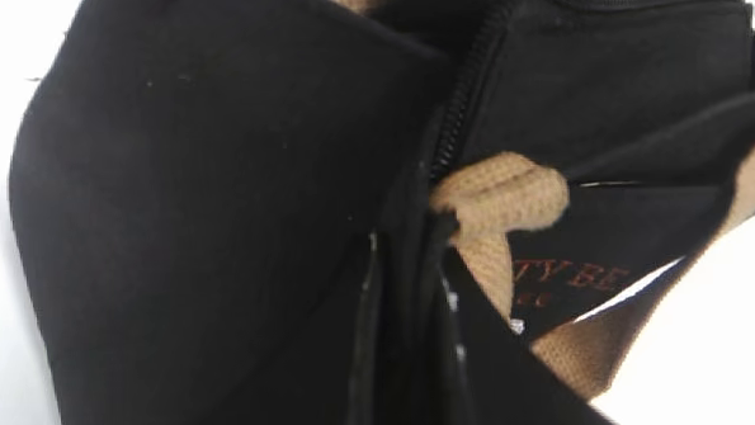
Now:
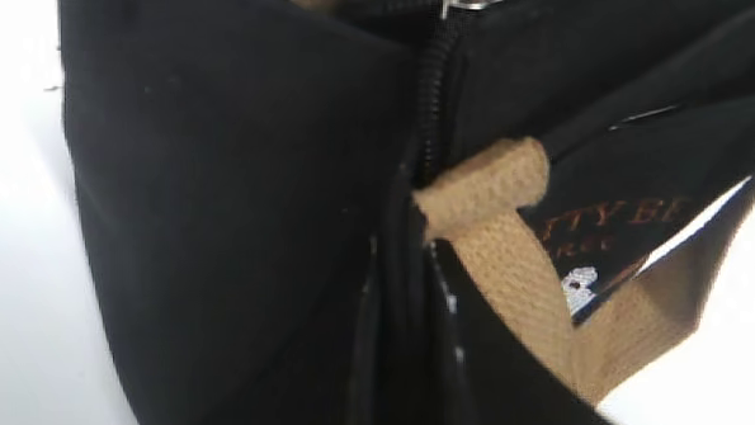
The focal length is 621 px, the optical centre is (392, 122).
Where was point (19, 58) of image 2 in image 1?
out of view
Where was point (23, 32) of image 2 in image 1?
out of view
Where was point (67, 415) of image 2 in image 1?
out of view
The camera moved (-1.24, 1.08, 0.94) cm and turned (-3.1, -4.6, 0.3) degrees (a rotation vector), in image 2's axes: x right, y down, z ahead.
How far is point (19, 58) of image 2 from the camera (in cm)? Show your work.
Match in image 1: out of view, so can't triangulate
Estimated depth: about 27.5 cm
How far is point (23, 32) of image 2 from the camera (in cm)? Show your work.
Match in image 1: out of view, so can't triangulate
Estimated depth: about 28.1 cm
